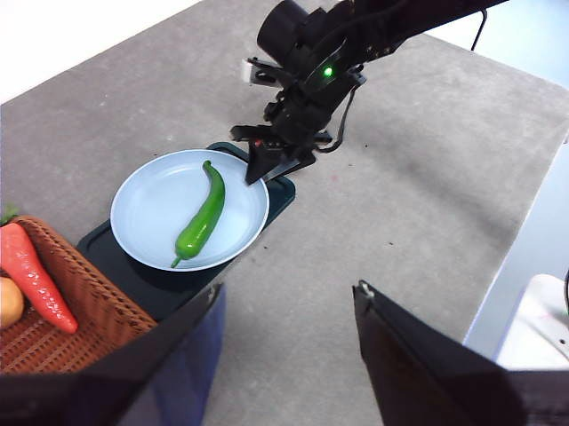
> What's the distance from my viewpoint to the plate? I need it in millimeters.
561 millimeters
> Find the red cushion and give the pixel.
No red cushion visible
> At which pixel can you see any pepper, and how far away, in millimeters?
(202,217), 523 millimeters
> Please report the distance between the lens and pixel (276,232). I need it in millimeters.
543 millimeters
